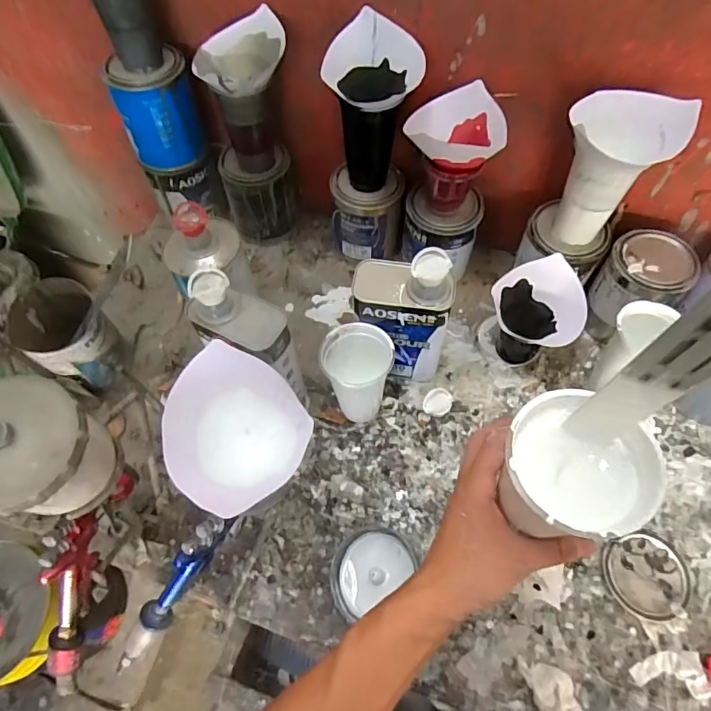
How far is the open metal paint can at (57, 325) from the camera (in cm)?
65.3
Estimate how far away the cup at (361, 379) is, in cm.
63.9
